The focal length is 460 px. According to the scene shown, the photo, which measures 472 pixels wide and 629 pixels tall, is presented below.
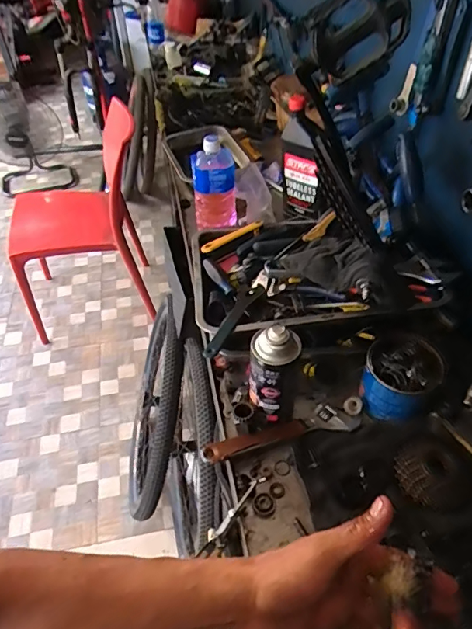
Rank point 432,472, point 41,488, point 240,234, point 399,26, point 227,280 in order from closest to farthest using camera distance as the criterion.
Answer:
point 399,26
point 432,472
point 227,280
point 240,234
point 41,488

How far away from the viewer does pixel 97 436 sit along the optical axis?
1637 millimetres

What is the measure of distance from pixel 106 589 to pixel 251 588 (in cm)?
10.9

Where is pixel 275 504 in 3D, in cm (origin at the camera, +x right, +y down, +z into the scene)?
(5.1, 24.7, 60.1)

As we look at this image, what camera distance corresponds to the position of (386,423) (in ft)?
2.212

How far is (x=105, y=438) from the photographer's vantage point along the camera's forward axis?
1.620 metres

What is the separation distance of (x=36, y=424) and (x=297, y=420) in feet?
4.287

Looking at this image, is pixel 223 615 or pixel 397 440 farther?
pixel 397 440

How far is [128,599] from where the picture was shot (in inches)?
13.42

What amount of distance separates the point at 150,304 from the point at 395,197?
1550mm

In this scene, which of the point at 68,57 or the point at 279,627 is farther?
the point at 68,57

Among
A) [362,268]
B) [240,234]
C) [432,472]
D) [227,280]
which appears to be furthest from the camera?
[240,234]

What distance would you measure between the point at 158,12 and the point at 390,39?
65.79 inches

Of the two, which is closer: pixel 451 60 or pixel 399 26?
pixel 399 26

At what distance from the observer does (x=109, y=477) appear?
5.033ft

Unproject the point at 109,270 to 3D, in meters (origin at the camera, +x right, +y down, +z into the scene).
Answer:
(-0.627, -0.217, 2.281)

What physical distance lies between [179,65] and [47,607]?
177.7 centimetres

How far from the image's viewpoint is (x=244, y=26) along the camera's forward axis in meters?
1.775

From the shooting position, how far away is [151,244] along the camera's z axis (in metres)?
2.489

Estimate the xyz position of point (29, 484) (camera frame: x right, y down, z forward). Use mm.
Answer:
(-685, 564, 1534)

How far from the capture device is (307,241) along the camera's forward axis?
2.554ft

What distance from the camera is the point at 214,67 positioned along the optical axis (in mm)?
1663

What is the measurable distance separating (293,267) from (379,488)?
33.1 cm
